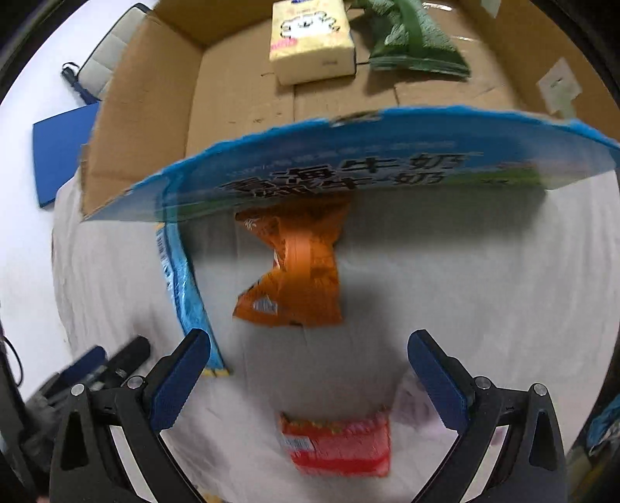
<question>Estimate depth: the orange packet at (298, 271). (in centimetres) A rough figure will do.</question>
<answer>14</answer>
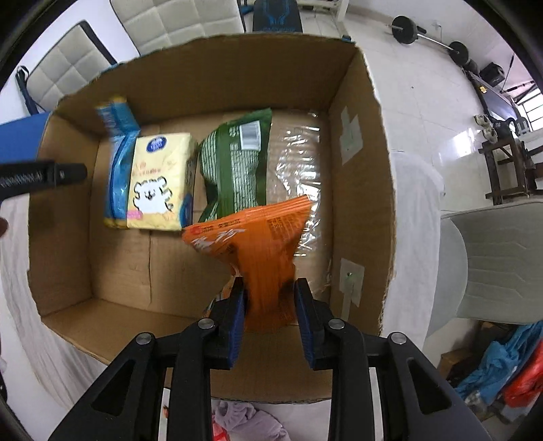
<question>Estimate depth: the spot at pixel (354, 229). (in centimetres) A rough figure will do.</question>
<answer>15</answer>
